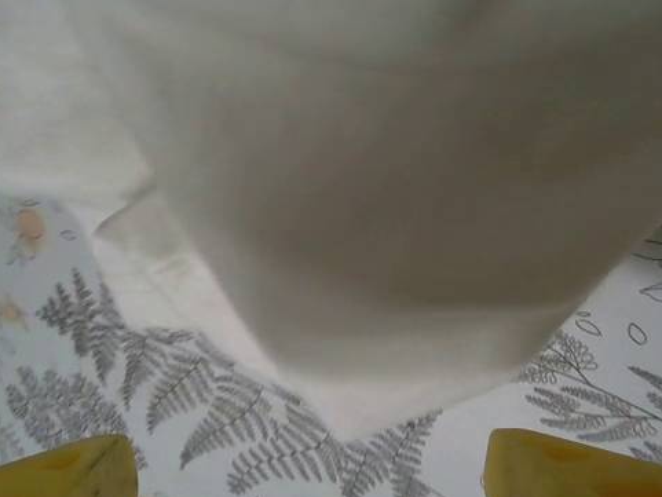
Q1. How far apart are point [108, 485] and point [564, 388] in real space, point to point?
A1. 11.0 centimeters.

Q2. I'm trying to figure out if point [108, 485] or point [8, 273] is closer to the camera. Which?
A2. Point [108, 485].

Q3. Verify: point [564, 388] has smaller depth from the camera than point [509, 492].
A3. No.

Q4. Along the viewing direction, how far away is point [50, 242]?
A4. 19.2 centimeters.

